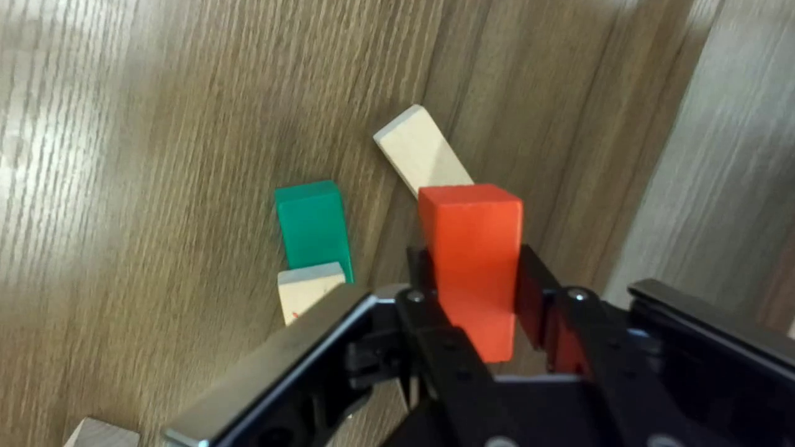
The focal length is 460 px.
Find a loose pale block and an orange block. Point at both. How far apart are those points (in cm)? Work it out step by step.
Loose pale block: at (422, 146), depth ≈ 22.6 cm
Orange block: at (478, 230), depth ≈ 15.4 cm
Difference in the image plane ≈ 4.4 cm
Depth difference = 22.6 − 15.4 = 7.2 cm
Straight-line distance = √(difference in the image plane² + depth difference²) = √(4.4² + 7.2²) = 8.4 cm
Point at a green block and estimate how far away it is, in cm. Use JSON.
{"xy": [313, 226], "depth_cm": 20.7}
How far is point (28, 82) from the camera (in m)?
0.187
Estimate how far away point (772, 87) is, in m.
0.296
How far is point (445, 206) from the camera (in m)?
0.151
